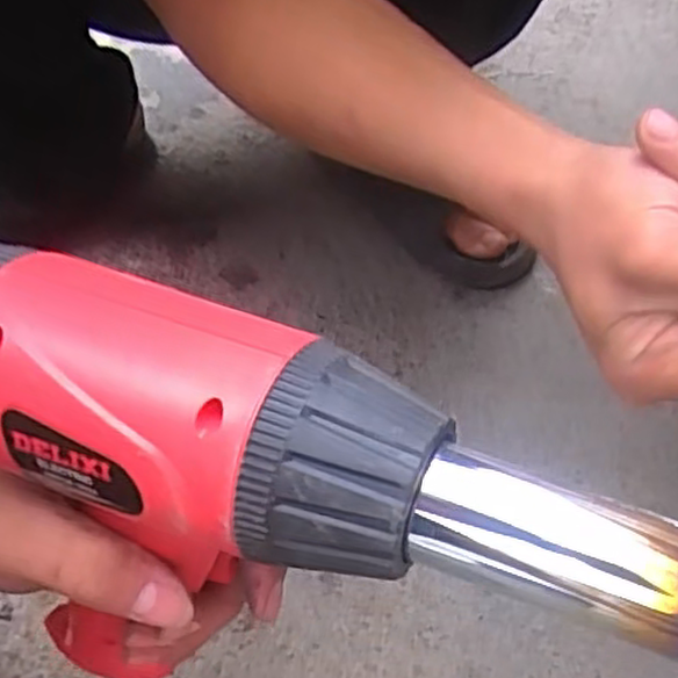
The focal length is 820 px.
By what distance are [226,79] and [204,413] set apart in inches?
10.26

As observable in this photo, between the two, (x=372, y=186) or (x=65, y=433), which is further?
(x=372, y=186)

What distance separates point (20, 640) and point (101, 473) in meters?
0.352

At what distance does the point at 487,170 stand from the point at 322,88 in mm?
92

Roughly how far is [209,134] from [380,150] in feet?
1.478

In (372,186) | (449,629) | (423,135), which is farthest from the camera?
(372,186)

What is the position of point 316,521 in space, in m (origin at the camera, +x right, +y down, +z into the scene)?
(-0.005, 0.043, 0.190)

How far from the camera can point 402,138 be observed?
0.347m

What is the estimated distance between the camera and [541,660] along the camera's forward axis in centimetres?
46.5

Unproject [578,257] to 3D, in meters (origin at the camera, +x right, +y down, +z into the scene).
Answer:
(0.079, -0.026, 0.270)

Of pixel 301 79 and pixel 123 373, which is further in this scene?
pixel 301 79

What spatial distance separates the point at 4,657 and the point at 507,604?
0.304 m

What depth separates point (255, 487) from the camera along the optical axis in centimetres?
19.2

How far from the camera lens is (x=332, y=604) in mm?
502

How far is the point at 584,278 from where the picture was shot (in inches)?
10.63

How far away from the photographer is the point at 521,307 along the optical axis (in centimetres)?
62.3

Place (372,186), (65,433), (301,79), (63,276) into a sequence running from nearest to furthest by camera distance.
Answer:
1. (65,433)
2. (63,276)
3. (301,79)
4. (372,186)

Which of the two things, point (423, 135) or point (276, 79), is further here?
point (276, 79)

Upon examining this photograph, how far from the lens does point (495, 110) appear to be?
326 mm

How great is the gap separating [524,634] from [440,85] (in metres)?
0.318

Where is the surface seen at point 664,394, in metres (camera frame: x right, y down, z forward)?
(0.108, 0.018, 0.260)

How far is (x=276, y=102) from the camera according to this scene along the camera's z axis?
39.8 centimetres

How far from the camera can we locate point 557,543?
0.605ft
